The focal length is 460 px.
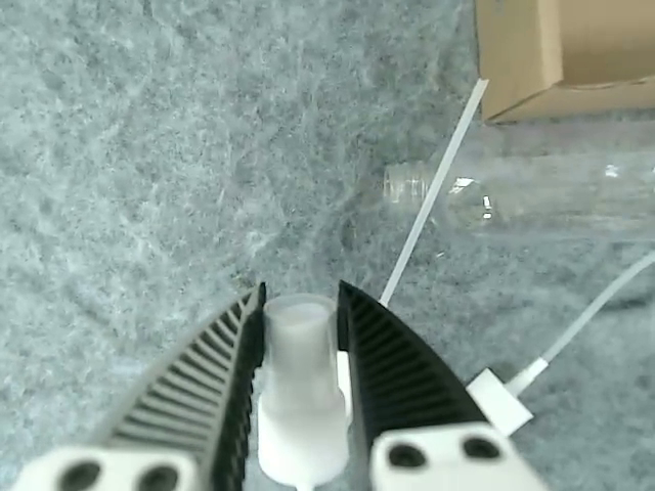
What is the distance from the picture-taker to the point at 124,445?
0.078 m

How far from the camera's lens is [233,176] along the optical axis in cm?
17.7

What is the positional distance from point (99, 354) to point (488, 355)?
0.500ft

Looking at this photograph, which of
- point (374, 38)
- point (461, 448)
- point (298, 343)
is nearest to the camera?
point (461, 448)

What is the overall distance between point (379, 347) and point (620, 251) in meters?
0.119

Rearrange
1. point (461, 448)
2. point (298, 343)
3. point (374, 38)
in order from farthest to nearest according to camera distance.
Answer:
1. point (374, 38)
2. point (298, 343)
3. point (461, 448)

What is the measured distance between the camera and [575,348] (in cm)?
17.6

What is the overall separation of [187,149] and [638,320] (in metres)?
0.182

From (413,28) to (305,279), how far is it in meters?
0.101

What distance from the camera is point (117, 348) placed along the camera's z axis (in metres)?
0.183

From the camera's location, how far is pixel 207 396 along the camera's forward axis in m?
0.092

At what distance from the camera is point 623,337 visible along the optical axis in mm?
175

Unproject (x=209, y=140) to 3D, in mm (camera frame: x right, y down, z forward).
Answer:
(-45, -41, 176)

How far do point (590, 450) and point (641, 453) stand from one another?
20 millimetres

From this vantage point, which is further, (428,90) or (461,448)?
(428,90)

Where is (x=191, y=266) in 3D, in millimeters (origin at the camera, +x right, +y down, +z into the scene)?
(-52, 7, 180)

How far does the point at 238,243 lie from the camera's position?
0.586ft

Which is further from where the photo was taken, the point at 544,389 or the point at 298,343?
the point at 544,389

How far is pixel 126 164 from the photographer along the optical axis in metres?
0.177

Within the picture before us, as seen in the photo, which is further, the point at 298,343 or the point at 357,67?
the point at 357,67

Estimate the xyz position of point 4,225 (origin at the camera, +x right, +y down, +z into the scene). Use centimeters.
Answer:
(-12.5, -0.9, 18.0)

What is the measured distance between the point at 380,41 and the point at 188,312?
0.411 ft

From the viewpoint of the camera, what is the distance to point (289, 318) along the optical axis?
0.403 feet
